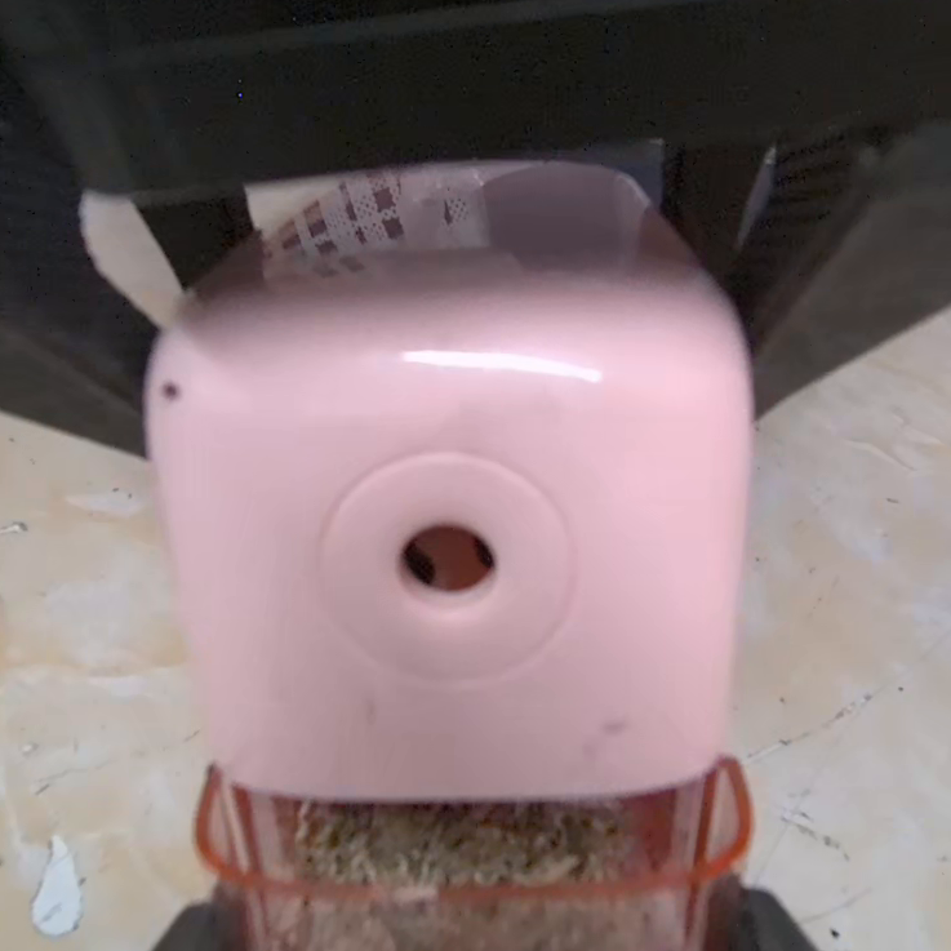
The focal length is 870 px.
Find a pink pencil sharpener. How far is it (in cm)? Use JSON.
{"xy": [454, 382], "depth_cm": 6.7}
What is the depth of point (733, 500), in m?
0.07
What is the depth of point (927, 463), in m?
0.33
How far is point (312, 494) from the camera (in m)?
0.07
